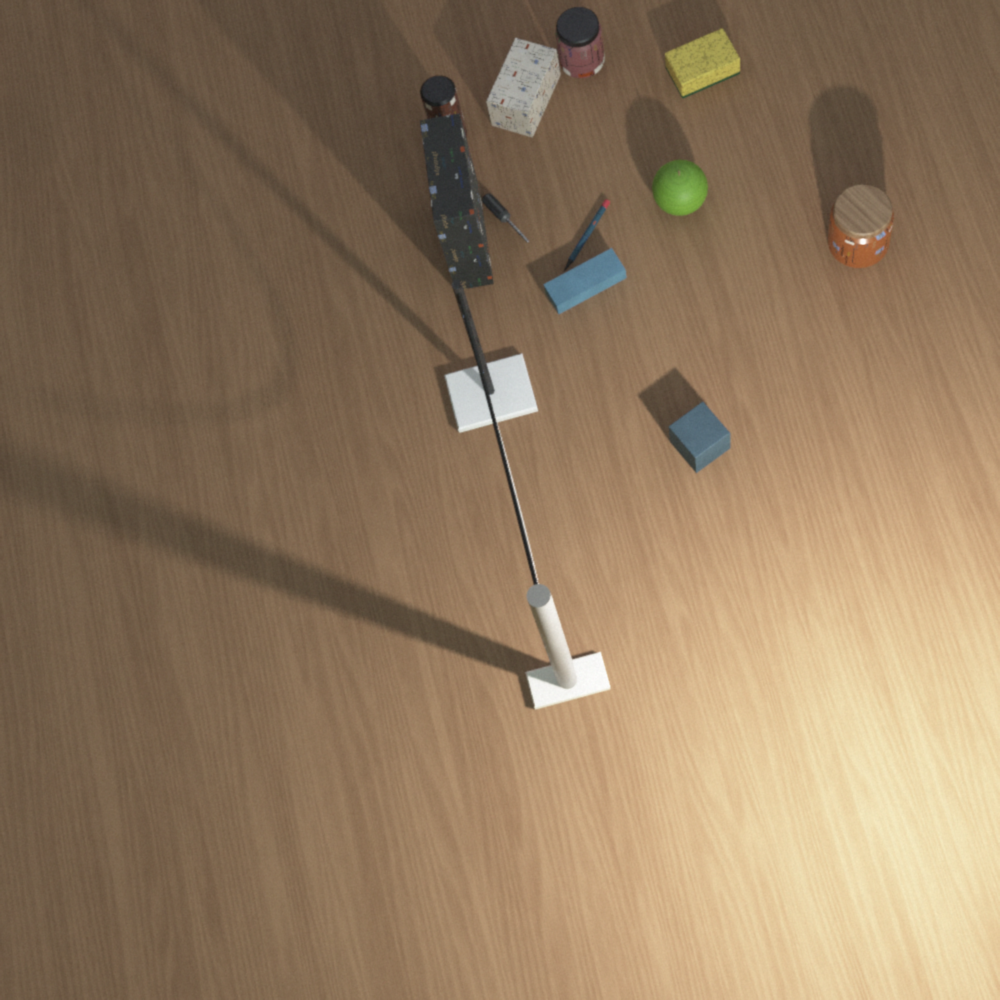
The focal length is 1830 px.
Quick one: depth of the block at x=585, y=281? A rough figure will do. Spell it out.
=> two hundred sixty-eight centimetres
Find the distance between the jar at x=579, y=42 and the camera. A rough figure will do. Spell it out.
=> two hundred seventy-four centimetres
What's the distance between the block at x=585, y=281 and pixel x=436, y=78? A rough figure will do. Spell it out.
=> thirty-seven centimetres
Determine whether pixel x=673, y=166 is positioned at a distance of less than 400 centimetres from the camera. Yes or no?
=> yes
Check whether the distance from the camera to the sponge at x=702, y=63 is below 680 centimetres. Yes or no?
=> yes
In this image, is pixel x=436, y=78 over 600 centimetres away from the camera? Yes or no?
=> no
